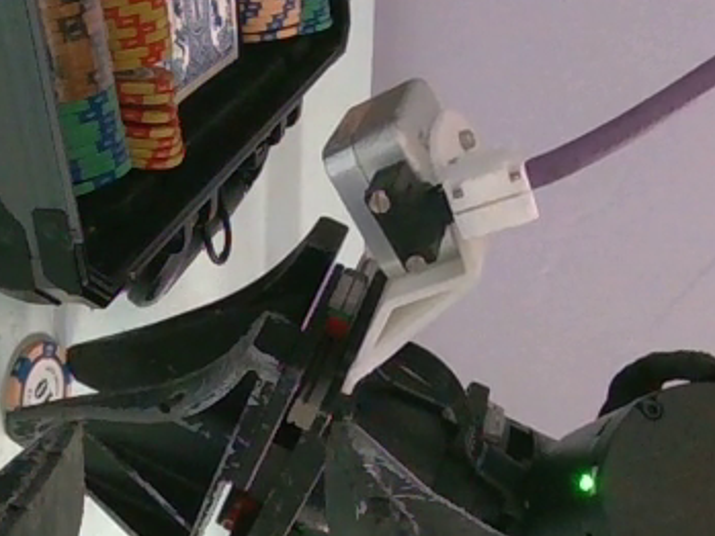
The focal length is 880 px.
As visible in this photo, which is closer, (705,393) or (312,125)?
(705,393)

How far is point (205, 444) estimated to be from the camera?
26.9cm

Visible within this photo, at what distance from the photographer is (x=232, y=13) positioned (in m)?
0.410

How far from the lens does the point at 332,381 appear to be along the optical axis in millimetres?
242

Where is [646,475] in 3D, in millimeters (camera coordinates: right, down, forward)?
(63, 46, 204)

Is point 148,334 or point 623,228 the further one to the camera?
point 623,228

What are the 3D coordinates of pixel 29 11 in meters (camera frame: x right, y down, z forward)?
(-0.081, -0.064, 0.213)

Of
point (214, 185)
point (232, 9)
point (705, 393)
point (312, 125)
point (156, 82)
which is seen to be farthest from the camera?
point (312, 125)

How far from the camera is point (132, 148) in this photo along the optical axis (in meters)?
0.298

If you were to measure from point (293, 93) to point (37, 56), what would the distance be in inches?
8.81

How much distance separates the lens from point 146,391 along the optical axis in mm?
265

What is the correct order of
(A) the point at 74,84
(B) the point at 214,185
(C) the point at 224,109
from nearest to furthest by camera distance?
1. (A) the point at 74,84
2. (B) the point at 214,185
3. (C) the point at 224,109

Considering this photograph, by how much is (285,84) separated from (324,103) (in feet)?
0.835

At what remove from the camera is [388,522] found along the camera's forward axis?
0.319ft

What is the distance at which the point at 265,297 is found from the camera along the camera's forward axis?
0.957 ft

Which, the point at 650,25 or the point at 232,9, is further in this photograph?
the point at 650,25

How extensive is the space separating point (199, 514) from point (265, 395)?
58mm

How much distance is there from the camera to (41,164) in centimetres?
23.1

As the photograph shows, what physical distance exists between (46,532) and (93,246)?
0.554 feet

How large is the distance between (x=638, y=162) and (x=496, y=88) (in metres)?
0.136

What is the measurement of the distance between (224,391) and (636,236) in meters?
0.644

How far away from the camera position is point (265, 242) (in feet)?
1.854

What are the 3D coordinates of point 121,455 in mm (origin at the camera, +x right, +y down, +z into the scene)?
(-78, 62, 282)
